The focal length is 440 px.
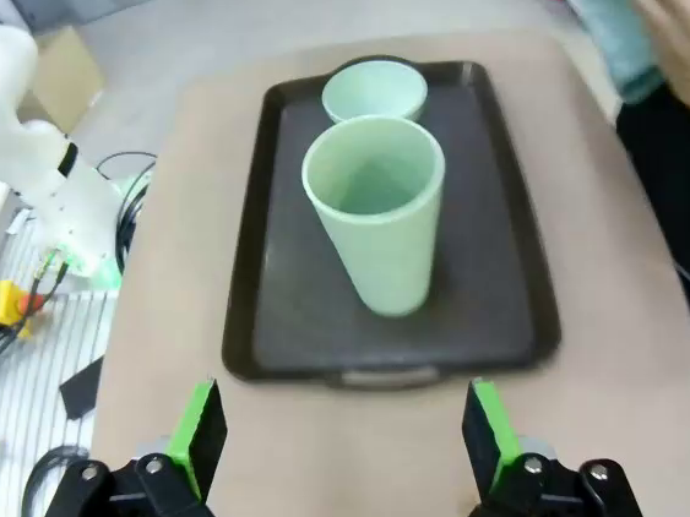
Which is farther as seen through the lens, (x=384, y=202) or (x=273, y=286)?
(x=273, y=286)

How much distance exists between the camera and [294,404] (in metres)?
0.362

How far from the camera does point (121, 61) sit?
2.561m

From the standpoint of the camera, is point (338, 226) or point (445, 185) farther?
point (445, 185)

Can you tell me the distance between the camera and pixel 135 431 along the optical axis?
0.369m

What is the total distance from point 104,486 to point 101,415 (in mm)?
376

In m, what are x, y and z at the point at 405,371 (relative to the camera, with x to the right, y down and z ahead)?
(0.050, 0.094, 0.359)

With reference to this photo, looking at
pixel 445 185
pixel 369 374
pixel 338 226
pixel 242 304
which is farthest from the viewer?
pixel 445 185

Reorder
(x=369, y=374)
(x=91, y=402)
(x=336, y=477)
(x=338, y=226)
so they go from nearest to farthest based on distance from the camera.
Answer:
1. (x=338, y=226)
2. (x=336, y=477)
3. (x=369, y=374)
4. (x=91, y=402)

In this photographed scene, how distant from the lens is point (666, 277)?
353mm

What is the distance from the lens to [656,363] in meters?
0.317

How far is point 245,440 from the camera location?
35.2 cm

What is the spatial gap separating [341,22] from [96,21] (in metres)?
2.539

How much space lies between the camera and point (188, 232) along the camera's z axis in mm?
483

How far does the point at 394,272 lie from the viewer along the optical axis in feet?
1.005

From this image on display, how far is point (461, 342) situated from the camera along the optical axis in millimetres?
361

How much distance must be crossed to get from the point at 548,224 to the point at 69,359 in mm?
685

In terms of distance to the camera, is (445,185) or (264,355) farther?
(445,185)

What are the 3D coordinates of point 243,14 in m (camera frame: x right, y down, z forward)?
(-0.647, -1.571, 2.510)

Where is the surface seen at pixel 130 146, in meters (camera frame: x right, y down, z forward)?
(-1.085, -0.571, 2.029)

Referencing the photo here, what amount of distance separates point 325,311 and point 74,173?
0.443m

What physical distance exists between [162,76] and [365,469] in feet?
8.439

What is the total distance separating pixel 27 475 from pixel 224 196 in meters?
0.534
